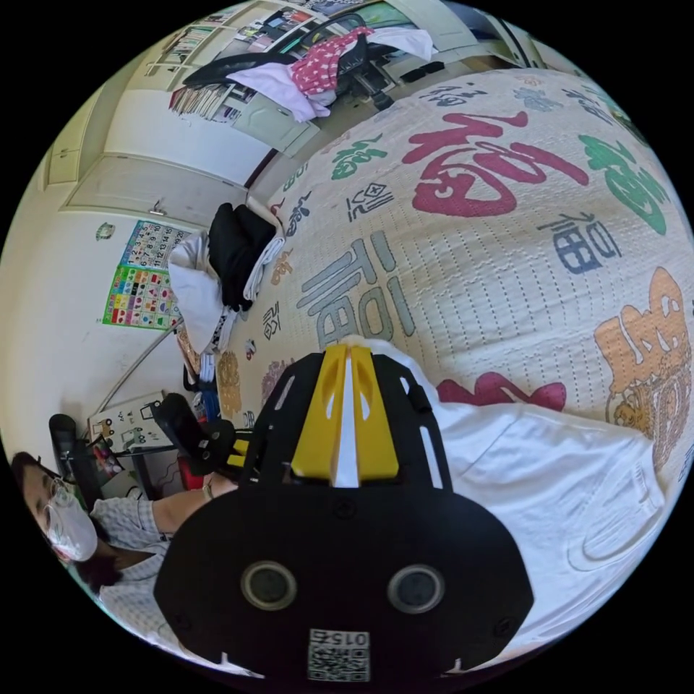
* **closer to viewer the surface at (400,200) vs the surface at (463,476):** the surface at (463,476)
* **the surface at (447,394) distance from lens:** 6.4 in
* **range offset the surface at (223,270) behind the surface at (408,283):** 6.9 in
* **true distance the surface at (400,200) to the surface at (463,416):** 9.3 in
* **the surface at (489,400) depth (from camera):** 5.5 in
